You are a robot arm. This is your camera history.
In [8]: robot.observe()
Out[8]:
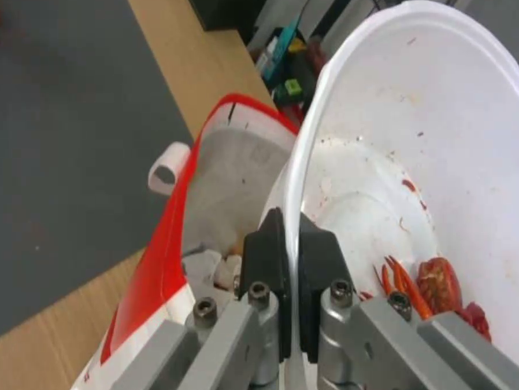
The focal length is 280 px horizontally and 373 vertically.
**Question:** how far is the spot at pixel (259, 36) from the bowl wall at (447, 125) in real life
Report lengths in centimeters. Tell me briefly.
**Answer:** About 100.1 cm apart.

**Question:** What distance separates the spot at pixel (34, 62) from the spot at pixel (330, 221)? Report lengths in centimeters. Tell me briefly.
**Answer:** About 49.2 cm.

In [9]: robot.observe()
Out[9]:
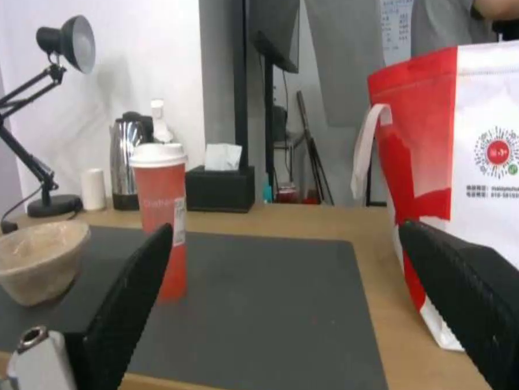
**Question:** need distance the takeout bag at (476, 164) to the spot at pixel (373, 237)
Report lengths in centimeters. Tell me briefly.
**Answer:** About 39.0 cm.

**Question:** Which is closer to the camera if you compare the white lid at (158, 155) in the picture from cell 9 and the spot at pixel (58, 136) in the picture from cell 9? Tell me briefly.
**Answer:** the white lid at (158, 155) in the picture from cell 9

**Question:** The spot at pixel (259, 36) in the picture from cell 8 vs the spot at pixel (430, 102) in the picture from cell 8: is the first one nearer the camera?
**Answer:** No.

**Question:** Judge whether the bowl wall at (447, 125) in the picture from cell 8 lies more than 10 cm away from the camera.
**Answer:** Yes.

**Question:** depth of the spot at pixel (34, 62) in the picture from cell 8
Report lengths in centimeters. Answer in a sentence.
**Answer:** I'd estimate 43.6 cm.

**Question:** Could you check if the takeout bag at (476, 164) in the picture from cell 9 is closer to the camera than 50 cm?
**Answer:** Yes.

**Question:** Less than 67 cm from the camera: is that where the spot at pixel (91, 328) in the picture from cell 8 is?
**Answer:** Yes.

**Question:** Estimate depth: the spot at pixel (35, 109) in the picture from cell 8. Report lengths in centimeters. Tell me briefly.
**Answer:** Looks like 41.3 cm.

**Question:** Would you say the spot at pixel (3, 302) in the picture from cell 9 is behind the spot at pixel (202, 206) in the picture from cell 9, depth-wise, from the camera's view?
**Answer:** No.

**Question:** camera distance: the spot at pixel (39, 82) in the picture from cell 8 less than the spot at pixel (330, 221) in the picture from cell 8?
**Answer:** No.

